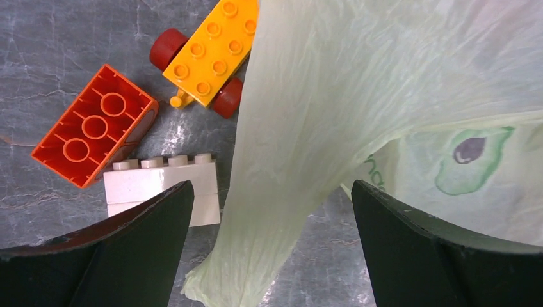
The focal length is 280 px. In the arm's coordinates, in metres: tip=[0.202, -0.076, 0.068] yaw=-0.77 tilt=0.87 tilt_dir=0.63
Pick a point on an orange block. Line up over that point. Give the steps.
Orange block: pixel (96, 131)
Spot straight below the gripper: (257, 177)
Offset right in the picture ~ -0.096 m
Offset up in the picture ~ 0.031 m
Picture right, in the arm's axes = (cos(yaw), sin(yaw)) = (cos(-0.77), sin(-0.77)) = (0.718, -0.696)
Picture up, in the arm's axes = (-sin(yaw), cos(yaw)) = (0.696, 0.718)
Move = offset right * picture right + offset up * picture up = -0.096 * (0.718, -0.696) + 0.031 * (0.696, 0.718) = (-0.047, 0.089) m
Target = tip + move = (0.202, -0.076) + (-0.047, 0.089) = (0.155, 0.013) m
Length of the move = sqrt((-0.047)**2 + 0.089**2) = 0.101 m
Lined up to begin with (within 0.02 m)? 0.101 >= 0.02, so no
